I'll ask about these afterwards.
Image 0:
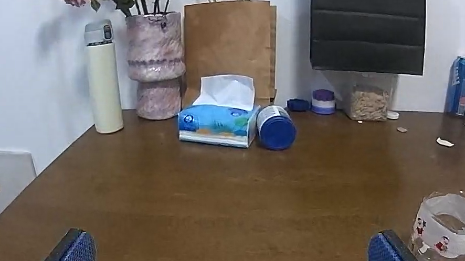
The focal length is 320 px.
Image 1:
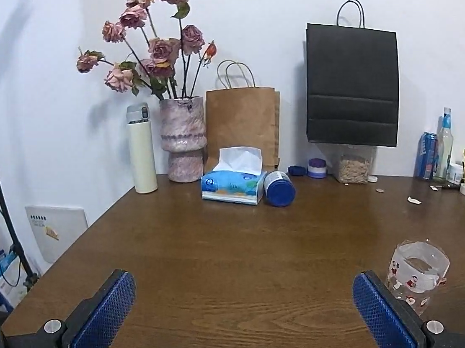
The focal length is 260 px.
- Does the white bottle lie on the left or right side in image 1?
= left
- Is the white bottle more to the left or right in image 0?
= left
